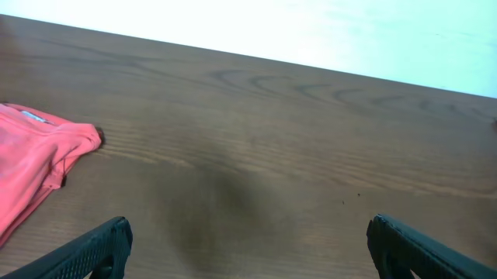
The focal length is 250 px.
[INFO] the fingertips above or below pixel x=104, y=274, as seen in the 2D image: above
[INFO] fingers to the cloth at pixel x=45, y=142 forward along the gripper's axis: 248 mm
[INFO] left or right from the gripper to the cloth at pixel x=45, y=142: left
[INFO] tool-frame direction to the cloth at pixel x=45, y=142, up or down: down
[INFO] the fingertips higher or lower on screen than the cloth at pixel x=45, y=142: lower
